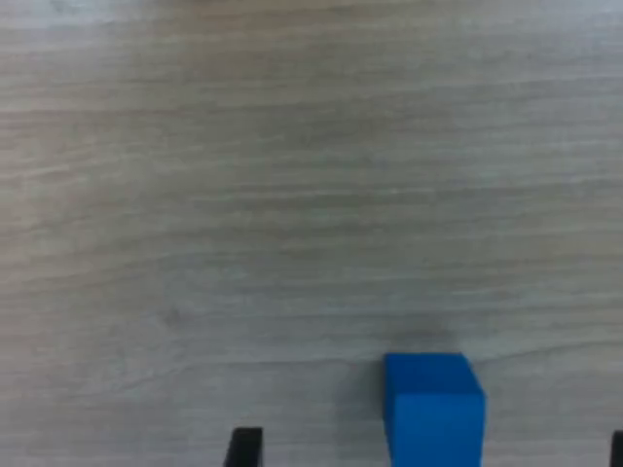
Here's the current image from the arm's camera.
Given pixel (244, 100) and pixel (274, 439), the farther one from the lens is pixel (274, 439).
From the viewpoint of this photo, pixel (108, 325) is 19.0 cm away.
The vector from pixel (586, 452) to pixel (516, 345) has a length of 4.8 cm.
The distance between the camera and pixel (516, 345) comes out to 19.2 cm.
In this image, the depth of pixel (586, 452) is roughly 20.3 cm.
The distance from pixel (274, 439) to pixel (65, 350) is 7.4 cm.
The estimated depth of pixel (65, 350) from the camera is 19.2 cm.
The scene depth at pixel (280, 291) is 18.7 cm.
